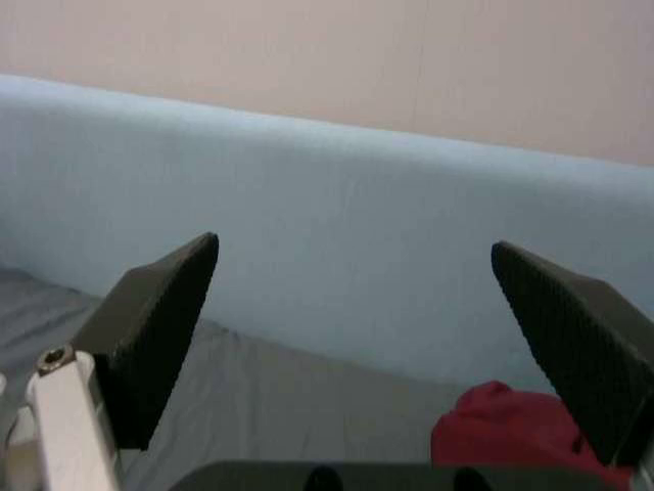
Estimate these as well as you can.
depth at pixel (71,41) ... 86.9 centimeters.
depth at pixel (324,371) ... 68.1 centimeters.
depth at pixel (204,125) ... 72.8 centimeters.
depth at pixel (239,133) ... 71.5 centimeters.
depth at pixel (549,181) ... 62.1 centimeters.
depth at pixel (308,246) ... 72.2 centimeters.
